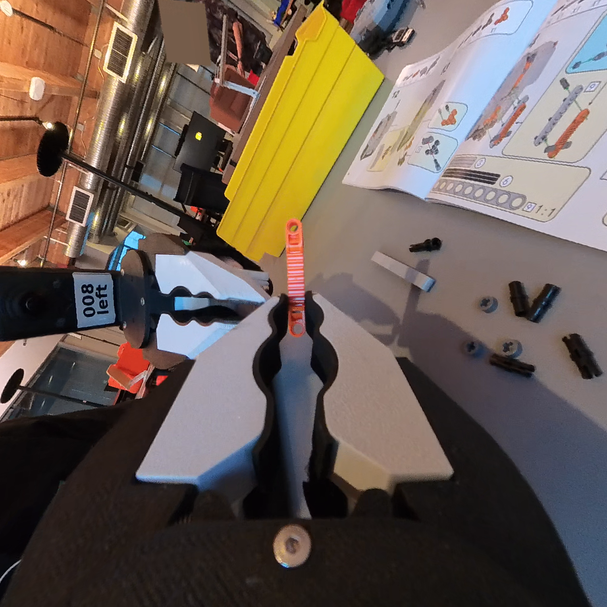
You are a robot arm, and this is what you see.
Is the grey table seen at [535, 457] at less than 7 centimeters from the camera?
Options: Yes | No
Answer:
No
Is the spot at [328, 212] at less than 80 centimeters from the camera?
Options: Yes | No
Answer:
Yes
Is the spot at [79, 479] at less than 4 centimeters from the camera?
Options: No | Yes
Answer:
No
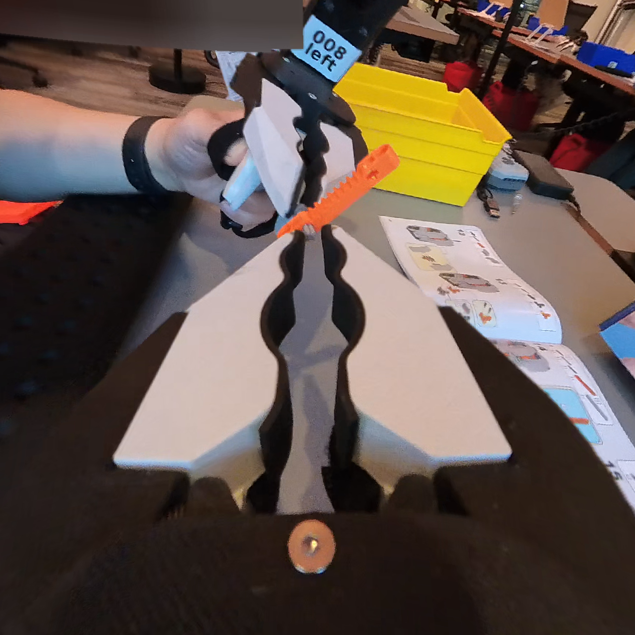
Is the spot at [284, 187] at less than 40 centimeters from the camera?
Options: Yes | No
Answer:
Yes
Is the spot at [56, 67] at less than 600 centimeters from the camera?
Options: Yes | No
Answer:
Yes
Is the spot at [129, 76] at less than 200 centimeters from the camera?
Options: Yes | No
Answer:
No
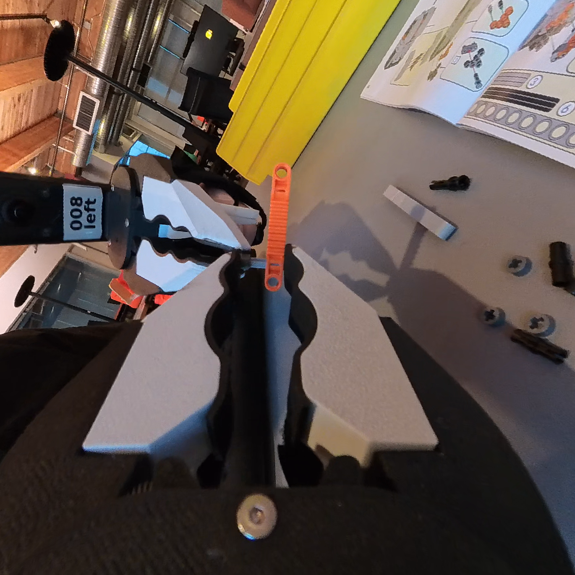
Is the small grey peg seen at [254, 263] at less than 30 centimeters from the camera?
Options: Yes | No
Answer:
Yes
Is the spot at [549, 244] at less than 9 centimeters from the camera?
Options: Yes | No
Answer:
No
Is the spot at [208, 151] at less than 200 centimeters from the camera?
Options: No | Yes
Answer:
No
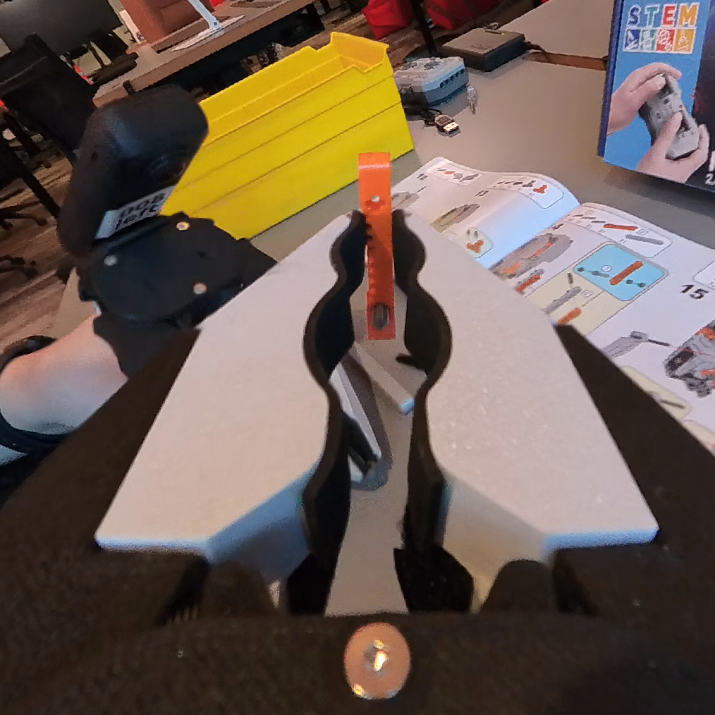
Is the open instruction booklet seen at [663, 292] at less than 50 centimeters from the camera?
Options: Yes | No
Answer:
Yes
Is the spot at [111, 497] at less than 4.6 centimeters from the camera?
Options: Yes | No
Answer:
No
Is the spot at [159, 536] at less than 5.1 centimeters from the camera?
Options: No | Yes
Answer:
No
